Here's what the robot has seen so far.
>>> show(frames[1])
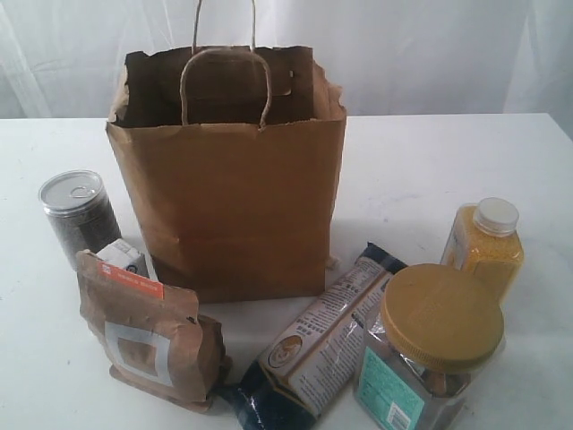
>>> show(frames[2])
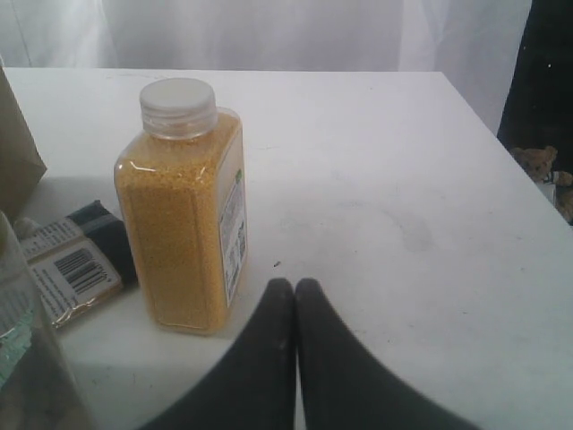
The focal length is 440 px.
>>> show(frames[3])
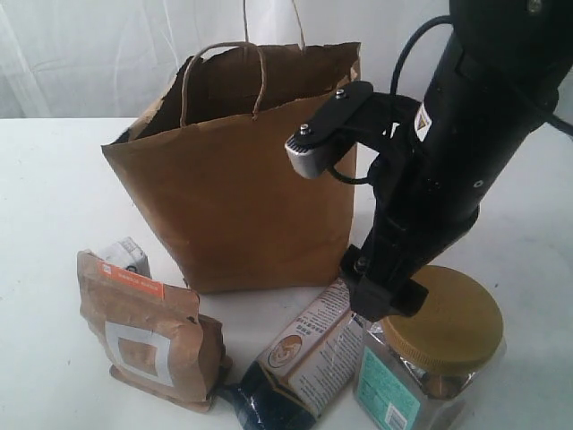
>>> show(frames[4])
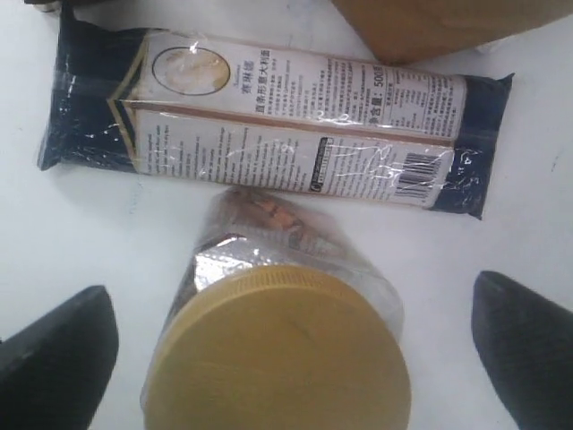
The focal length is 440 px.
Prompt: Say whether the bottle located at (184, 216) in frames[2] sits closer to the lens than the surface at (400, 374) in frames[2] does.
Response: Yes

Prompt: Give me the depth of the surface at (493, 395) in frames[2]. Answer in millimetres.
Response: Roughly 274 mm

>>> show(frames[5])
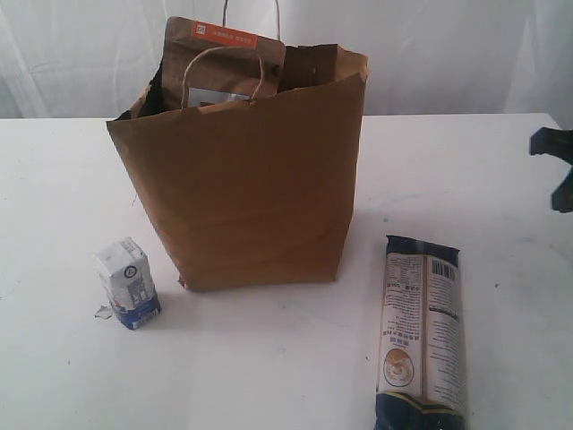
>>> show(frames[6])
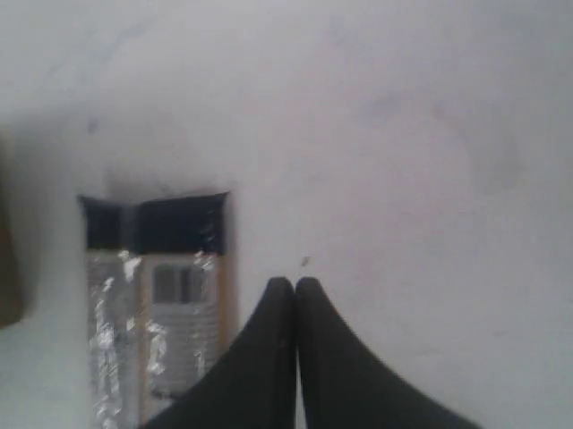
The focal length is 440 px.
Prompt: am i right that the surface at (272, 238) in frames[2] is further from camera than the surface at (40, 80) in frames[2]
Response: No

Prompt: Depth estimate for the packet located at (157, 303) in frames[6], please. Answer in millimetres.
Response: Roughly 281 mm

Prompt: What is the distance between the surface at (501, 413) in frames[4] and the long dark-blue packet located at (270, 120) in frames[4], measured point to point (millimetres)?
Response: Roughly 297 mm

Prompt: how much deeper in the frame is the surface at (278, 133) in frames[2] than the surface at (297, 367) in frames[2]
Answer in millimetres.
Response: Roughly 434 mm

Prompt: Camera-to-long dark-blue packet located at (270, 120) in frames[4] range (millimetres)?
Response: Roughly 268 mm

